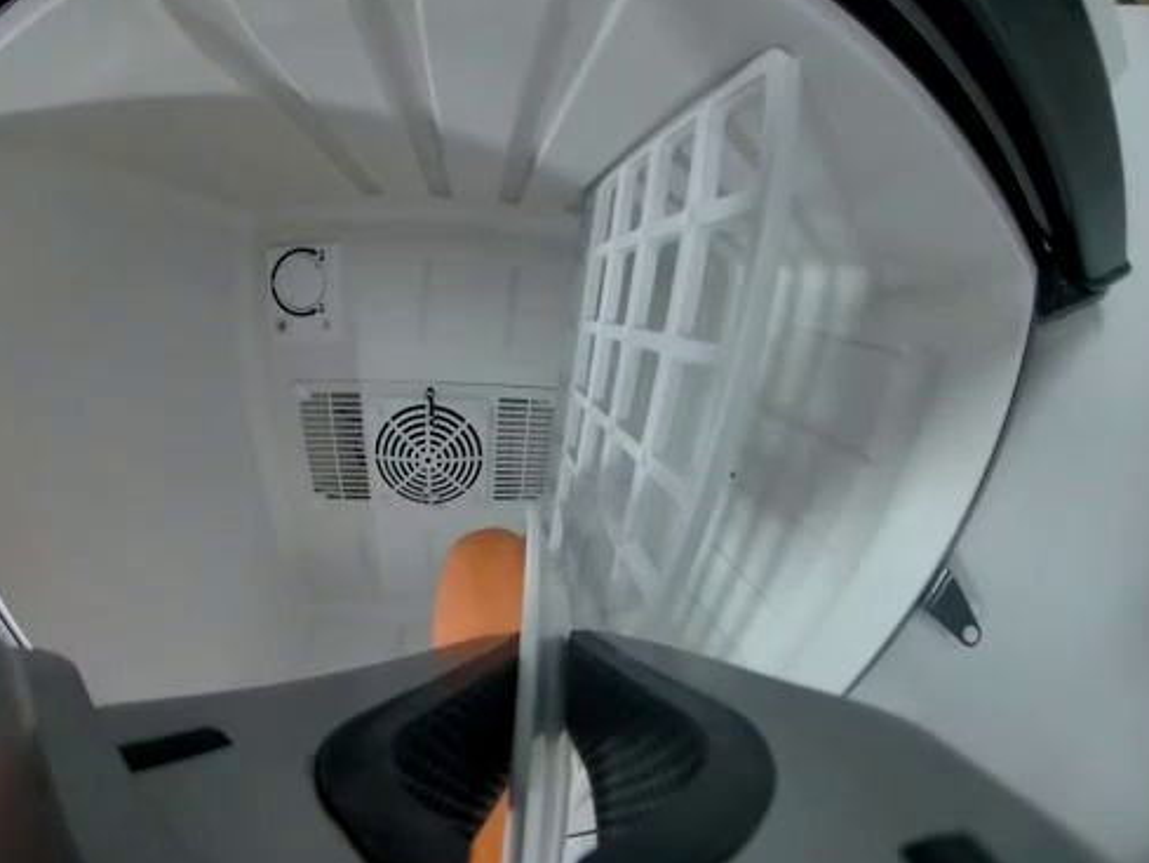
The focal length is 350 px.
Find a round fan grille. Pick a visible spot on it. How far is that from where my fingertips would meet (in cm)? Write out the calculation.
Where the fingertips would meet: pixel (524, 632), depth ≈ 10.7 cm
Round fan grille: pixel (424, 450), depth ≈ 25.5 cm
Ahead = object depth − fingertip depth = 25.5 − 10.7 = 14.8 cm
Right of the fingertips ≈ -8.4 cm
Down from the fingertips ≈ -6.5 cm
Straight-line distance = √(ahead² + right² + down²) = √(14.8² + (-8.4)² + (-6.5)²) = 18.2 cm
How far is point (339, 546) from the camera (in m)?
0.279
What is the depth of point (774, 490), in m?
0.232
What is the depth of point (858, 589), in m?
0.163
